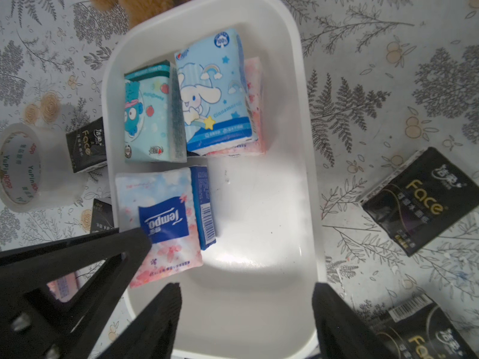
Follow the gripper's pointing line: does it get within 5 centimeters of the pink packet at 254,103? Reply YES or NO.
NO

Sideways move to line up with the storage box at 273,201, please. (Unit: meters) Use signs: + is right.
0.024

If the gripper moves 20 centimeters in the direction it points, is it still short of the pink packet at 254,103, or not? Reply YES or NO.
NO

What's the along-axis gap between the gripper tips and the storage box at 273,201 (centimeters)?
10.2

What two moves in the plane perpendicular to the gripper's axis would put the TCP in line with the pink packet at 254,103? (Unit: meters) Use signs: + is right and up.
[0.005, 0.066]

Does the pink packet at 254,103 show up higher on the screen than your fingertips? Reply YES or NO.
YES

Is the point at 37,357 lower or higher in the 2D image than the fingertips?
lower

